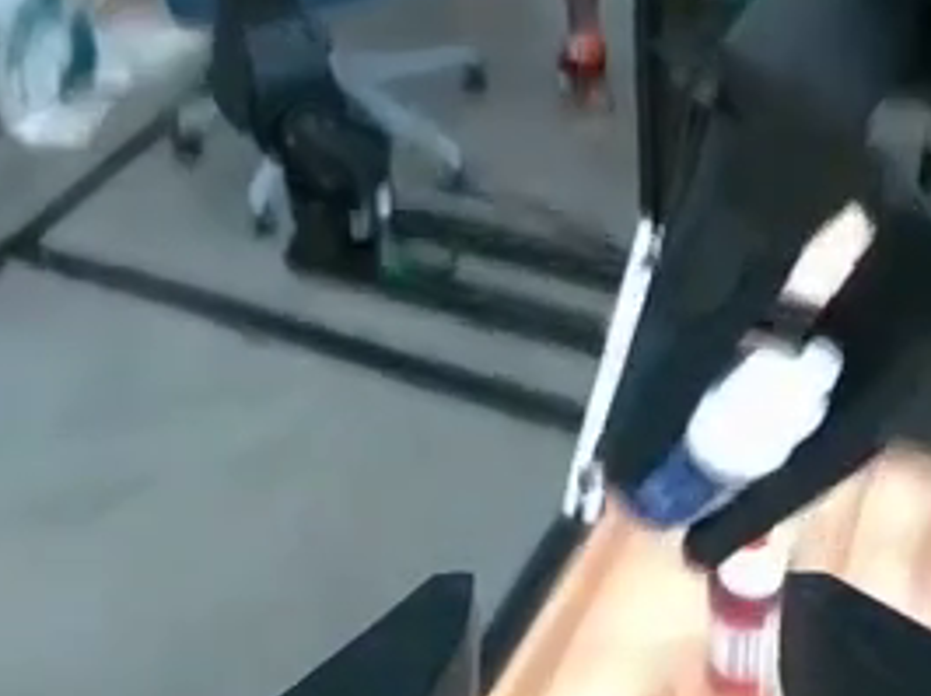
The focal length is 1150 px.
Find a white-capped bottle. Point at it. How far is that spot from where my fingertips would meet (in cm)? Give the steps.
Where the fingertips would meet: pixel (654, 638), depth ≈ 10.9 cm
White-capped bottle: pixel (764, 407), depth ≈ 17.7 cm
Forward = object depth − fingertip depth = 17.7 − 10.9 = 6.8 cm
Right of the fingertips ≈ 2.4 cm
Down from the fingertips ≈ -2.4 cm
Straight-line distance = √(forward² + right² + down²) = √(6.8² + 2.4² + (-2.4)²) = 7.6 cm
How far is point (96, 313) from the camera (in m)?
2.163
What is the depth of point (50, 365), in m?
2.067
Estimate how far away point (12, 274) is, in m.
2.270
